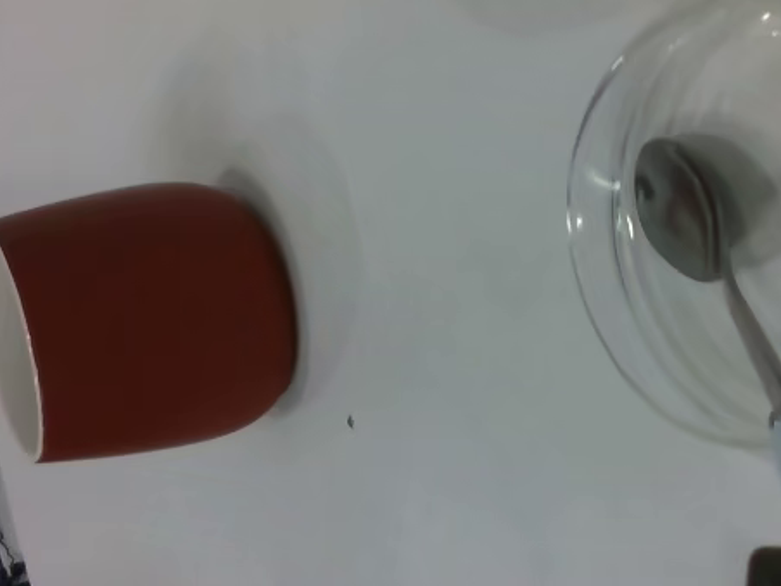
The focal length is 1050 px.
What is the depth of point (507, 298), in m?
0.266
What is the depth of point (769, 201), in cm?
19.5
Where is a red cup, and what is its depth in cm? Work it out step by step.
Location: (139, 303)
Opposite edges: (113, 190), (164, 446)
Size in pixels = √((164 - 113)² + (446 - 190)²) = 261 px
Actual size ≈ 8.9 cm
Depth = focal length · actual size / size in pixels = 1050 · 8.9 / 261 = 35.8 cm
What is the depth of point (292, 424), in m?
0.388
